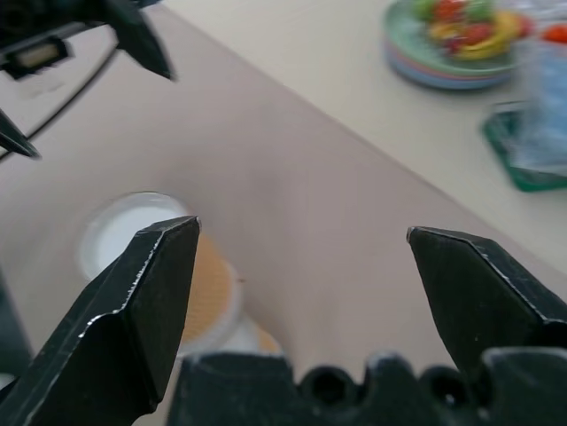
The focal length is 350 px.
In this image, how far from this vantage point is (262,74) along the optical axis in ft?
1.662

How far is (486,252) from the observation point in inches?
2.80

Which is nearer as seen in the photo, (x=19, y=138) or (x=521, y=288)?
(x=521, y=288)

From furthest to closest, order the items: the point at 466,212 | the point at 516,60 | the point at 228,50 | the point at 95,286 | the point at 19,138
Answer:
1. the point at 228,50
2. the point at 516,60
3. the point at 466,212
4. the point at 19,138
5. the point at 95,286

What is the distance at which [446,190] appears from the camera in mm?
371

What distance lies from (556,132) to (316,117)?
25.0 cm

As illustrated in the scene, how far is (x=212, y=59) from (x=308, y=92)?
16.9 centimetres

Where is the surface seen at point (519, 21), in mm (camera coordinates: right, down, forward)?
(293, -233, 419)

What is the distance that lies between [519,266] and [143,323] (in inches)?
2.84

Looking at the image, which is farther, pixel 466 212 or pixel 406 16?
pixel 406 16

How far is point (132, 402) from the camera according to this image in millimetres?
64

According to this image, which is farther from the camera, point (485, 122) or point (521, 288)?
point (485, 122)

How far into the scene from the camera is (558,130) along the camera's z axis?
1.065 ft

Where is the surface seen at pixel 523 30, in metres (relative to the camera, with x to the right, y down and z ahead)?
(0.300, -0.224, 0.423)

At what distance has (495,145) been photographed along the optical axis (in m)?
0.390

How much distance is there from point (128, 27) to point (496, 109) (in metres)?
0.398

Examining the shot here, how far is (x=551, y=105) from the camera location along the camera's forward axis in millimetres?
338

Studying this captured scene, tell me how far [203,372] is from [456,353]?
6.0 cm

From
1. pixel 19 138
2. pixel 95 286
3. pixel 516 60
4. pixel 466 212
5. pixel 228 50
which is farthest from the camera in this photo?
pixel 228 50

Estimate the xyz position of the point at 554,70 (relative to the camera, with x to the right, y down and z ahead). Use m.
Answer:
(0.291, -0.150, 0.364)

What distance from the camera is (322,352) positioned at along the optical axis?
0.930ft

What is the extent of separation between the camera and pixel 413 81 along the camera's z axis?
18.55 inches

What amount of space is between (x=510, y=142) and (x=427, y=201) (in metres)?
0.116
